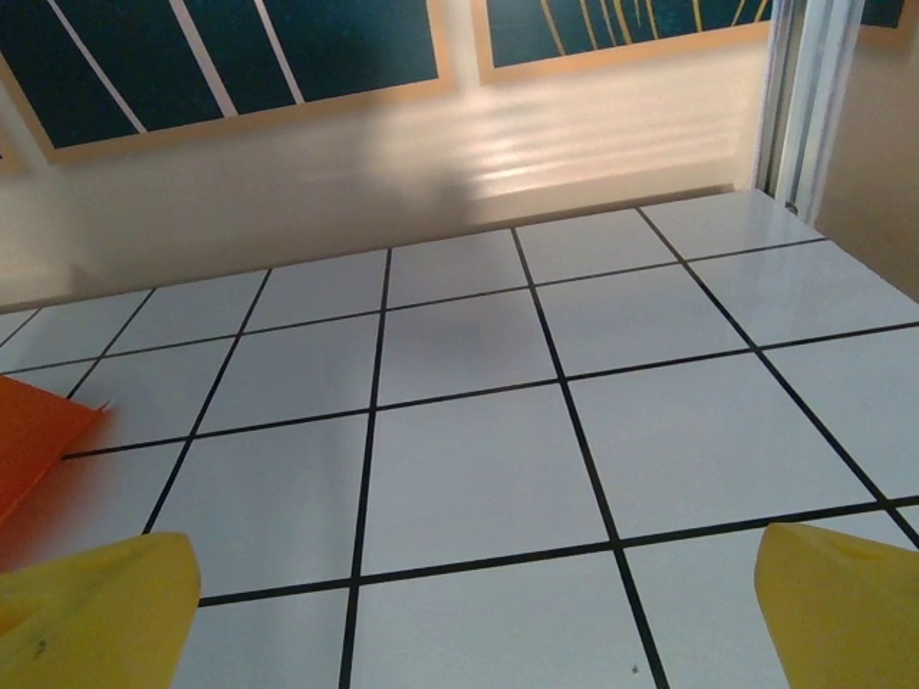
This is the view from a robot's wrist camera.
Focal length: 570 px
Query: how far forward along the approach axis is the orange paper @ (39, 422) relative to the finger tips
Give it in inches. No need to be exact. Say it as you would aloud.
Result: seven inches
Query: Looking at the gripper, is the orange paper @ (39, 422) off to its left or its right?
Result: left
